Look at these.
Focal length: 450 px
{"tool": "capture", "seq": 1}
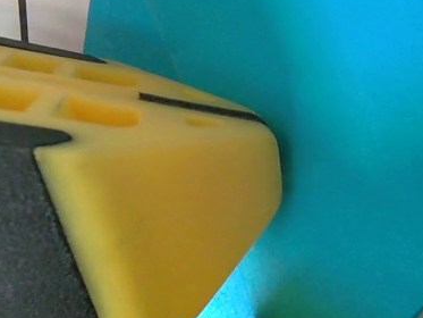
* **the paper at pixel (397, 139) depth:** 7 centimetres
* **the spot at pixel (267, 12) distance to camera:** 8 centimetres
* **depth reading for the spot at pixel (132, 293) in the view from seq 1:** 5 centimetres
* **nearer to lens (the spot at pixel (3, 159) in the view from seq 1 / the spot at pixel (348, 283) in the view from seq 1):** the spot at pixel (3, 159) in the view from seq 1
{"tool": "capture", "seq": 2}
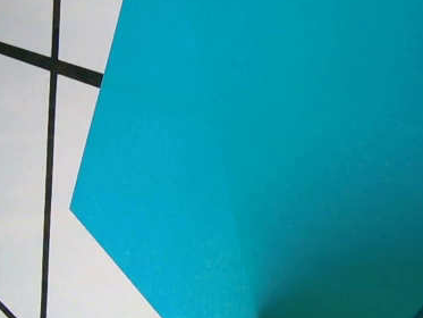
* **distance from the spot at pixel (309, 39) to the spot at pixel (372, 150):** 2 centimetres
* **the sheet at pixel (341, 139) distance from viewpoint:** 7 centimetres
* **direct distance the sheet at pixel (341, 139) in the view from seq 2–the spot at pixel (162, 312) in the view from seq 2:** 7 centimetres
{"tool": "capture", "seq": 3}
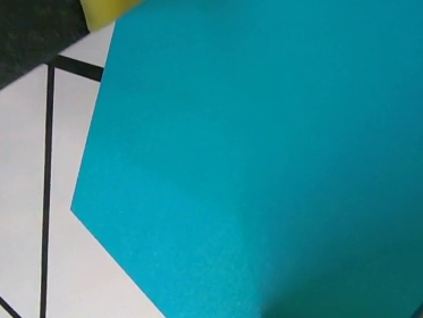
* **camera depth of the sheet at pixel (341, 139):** 8 centimetres
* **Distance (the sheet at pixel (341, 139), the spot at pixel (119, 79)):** 6 centimetres
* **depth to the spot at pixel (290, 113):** 8 centimetres
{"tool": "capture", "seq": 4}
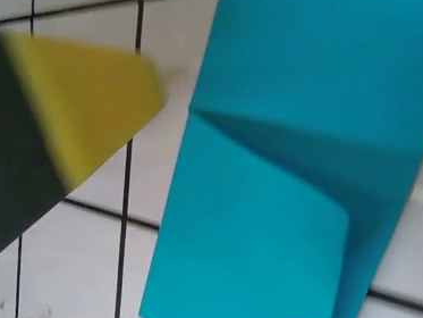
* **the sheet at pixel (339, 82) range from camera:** 14 centimetres
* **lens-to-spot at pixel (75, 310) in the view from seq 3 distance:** 15 centimetres
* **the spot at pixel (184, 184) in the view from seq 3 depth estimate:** 10 centimetres
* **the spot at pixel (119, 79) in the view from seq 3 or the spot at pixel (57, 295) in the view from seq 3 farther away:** the spot at pixel (57, 295) in the view from seq 3
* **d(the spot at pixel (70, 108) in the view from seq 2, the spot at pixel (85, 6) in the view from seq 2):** 3 centimetres
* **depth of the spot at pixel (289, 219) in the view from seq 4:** 15 centimetres
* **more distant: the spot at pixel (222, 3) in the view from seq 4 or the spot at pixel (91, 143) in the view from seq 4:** the spot at pixel (222, 3) in the view from seq 4
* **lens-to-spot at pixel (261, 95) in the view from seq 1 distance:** 8 centimetres
